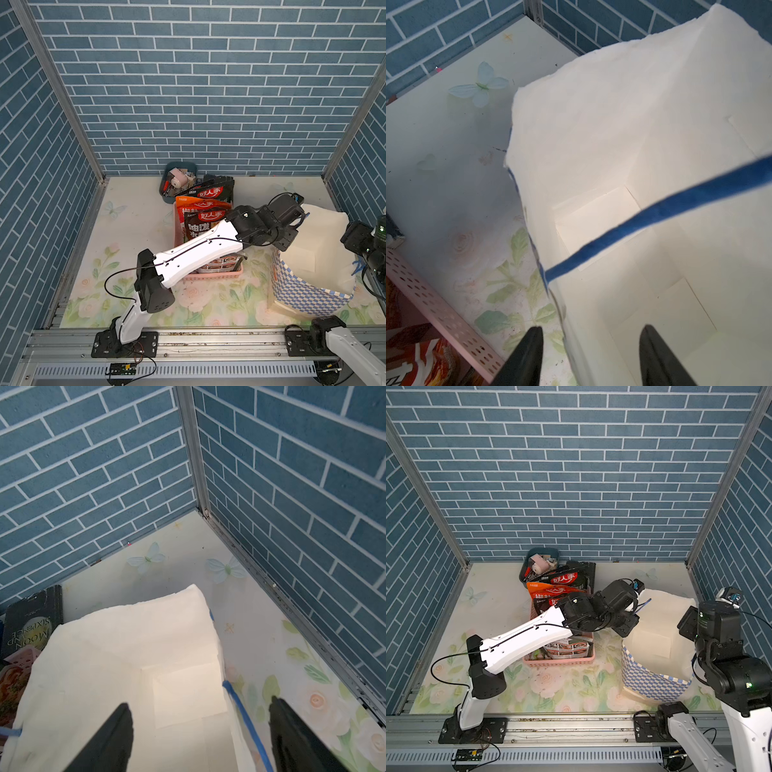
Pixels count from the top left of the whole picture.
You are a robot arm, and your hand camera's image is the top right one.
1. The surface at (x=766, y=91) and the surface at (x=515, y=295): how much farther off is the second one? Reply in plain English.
The surface at (x=515, y=295) is farther by 20.0 cm.
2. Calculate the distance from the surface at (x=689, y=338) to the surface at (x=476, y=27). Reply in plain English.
71.3 cm or so.
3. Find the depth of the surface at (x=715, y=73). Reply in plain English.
15.1 cm.
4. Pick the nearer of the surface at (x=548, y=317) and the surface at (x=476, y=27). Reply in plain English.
The closer one is the surface at (x=548, y=317).
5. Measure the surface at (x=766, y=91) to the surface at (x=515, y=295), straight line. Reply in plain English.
I get 36.0 cm.
